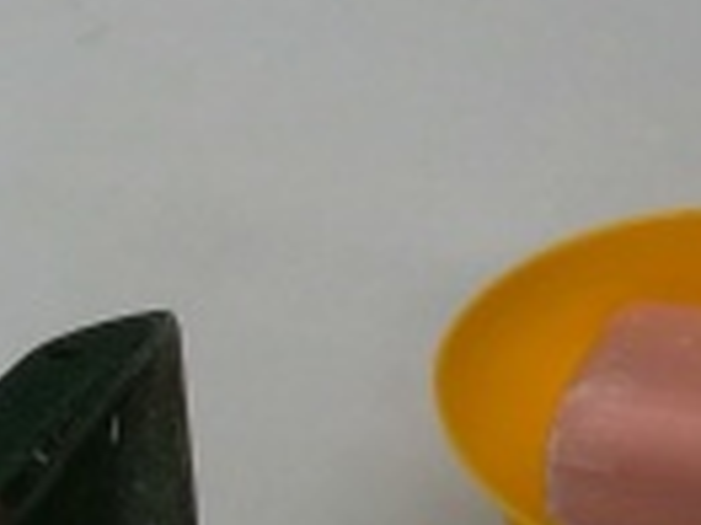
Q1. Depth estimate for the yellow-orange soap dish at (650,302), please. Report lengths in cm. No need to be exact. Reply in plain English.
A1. Depth: 20 cm.

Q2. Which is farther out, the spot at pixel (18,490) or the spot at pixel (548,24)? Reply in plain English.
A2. It's the spot at pixel (548,24).

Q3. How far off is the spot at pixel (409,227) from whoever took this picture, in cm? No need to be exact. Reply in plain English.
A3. I'd estimate 29 cm.

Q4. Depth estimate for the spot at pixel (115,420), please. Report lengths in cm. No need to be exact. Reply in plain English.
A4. It's 9 cm away.

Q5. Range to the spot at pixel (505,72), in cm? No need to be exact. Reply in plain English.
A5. It's about 31 cm away.

